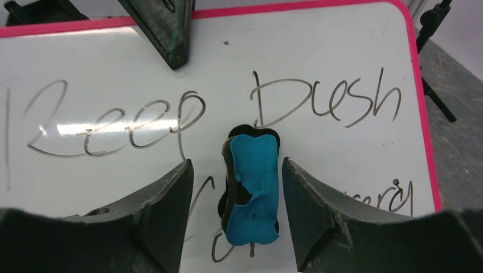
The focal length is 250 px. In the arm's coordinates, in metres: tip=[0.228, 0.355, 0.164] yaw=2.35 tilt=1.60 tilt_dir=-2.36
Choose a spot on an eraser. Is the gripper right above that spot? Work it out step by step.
Eraser: pixel (254, 187)
Where the gripper would land: (236, 172)
Gap right in the image: about 0.011 m
Gap up in the image: about -0.007 m
Image right, in the arm's axes = (cos(yaw), sin(yaw)) = (cos(2.35), sin(2.35)) = (-0.703, 0.711)
Image up, in the arm's axes = (-sin(yaw), cos(yaw)) = (-0.711, -0.703)
Move = gap right * image right + gap up * image up = 0.011 * (-0.703, 0.711) + (-0.007) * (-0.711, -0.703) = (-0.003, 0.013) m
Target = tip + move = (0.228, 0.355) + (-0.003, 0.013) = (0.225, 0.368) m
Distance to move = sqrt((-0.003)^2 + 0.013^2) = 0.013 m
Lined up (within 0.02 m)? 0.013 < 0.02, so yes
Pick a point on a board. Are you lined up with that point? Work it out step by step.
Board: pixel (330, 50)
Where the gripper would land: (236, 172)
Gap right in the image: about 0.073 m
Gap up in the image: about 0.097 m
Image right, in the arm's axes = (cos(yaw), sin(yaw)) = (cos(2.35), sin(2.35)) = (-0.703, 0.711)
Image up, in the arm's axes = (-sin(yaw), cos(yaw)) = (-0.711, -0.703)
Move = gap right * image right + gap up * image up = 0.073 * (-0.703, 0.711) + 0.097 * (-0.711, -0.703) = (-0.120, -0.016) m
Target = tip + move = (0.228, 0.355) + (-0.120, -0.016) = (0.108, 0.339) m
Distance to move = sqrt((-0.120)^2 + (-0.016)^2) = 0.121 m
Lined up (within 0.02 m)? 0.121 >= 0.02, so no
